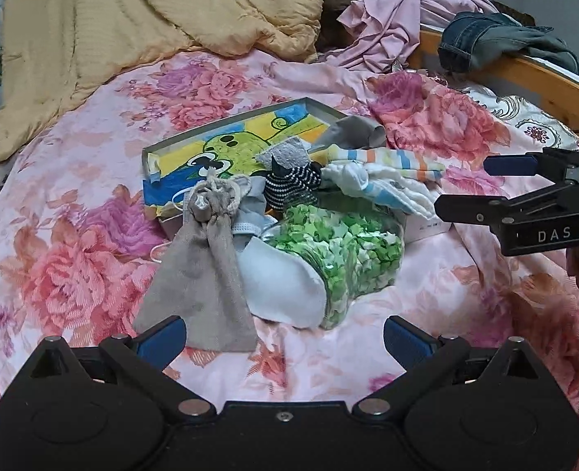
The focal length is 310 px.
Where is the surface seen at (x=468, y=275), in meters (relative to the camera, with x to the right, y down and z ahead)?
(0.188, 0.041, 0.283)

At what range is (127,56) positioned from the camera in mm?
661

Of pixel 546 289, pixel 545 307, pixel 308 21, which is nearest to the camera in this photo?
pixel 545 307

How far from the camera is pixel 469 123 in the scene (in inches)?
15.93

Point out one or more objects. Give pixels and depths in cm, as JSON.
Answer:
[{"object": "white mask", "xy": [281, 290], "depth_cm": 23.6}, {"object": "grey drawstring pouch", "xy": [199, 273], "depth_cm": 25.5}, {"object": "shallow box", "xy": [231, 146], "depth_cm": 53.0}, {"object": "black-and-white striped sock", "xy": [288, 186], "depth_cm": 33.6}, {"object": "flowered bedspread", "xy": [75, 256], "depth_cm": 28.3}]

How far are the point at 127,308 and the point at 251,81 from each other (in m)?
0.649

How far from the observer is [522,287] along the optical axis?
0.244 meters

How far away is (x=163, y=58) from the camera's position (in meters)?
0.707

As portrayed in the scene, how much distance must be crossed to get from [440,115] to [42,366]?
1.809 feet

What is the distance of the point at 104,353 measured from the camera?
7.8 centimetres

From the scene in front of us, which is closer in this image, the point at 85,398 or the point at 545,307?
the point at 85,398

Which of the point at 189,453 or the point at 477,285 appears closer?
the point at 189,453

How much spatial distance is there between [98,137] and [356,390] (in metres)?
0.686

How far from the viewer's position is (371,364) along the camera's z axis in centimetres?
22.2

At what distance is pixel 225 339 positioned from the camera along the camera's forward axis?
23.3 cm

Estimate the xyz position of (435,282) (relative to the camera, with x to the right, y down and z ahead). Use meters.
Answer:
(0.147, 0.047, 0.283)

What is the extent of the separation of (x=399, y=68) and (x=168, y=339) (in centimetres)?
71.1

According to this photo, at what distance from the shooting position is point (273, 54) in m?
0.746
